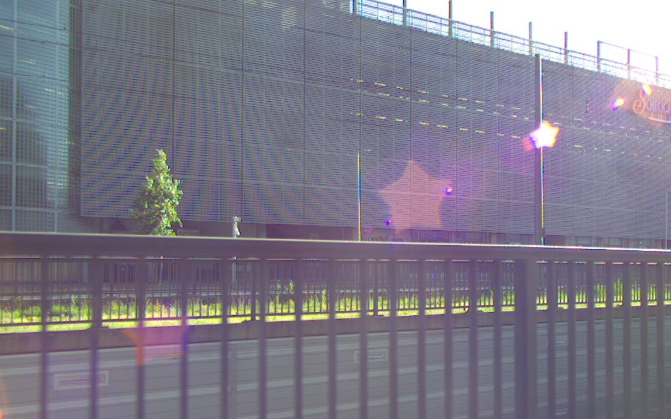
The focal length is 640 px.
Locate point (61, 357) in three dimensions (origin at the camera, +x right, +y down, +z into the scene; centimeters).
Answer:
(-383, 198, 872)

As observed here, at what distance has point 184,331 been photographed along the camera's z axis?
972 cm

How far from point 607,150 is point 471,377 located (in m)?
65.5

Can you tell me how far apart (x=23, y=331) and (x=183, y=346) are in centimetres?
227

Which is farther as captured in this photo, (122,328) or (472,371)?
(472,371)

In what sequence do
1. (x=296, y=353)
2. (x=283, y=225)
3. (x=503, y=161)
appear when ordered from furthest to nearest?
1. (x=503, y=161)
2. (x=283, y=225)
3. (x=296, y=353)

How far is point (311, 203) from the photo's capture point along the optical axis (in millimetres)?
53200

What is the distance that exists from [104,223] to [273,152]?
13643mm

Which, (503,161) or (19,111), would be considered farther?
(503,161)

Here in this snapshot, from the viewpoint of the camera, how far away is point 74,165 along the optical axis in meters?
43.2

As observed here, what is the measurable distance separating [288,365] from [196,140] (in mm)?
38432

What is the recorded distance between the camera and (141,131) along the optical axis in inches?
1769

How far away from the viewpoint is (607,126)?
71.9 metres

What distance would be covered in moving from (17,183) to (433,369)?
117 feet

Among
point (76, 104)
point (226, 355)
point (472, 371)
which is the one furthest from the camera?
point (76, 104)

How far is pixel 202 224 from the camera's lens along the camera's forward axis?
53.9 metres

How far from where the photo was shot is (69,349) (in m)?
8.78

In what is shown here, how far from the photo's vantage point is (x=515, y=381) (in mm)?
13345

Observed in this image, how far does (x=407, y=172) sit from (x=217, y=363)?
48562mm

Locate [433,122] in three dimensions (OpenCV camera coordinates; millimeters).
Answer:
(8874, -7486, 58983)

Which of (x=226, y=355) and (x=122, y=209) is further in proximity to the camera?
(x=122, y=209)

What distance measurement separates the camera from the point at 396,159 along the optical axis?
5715 cm

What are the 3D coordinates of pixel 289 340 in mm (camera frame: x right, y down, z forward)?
(-789, 2111, 10567)
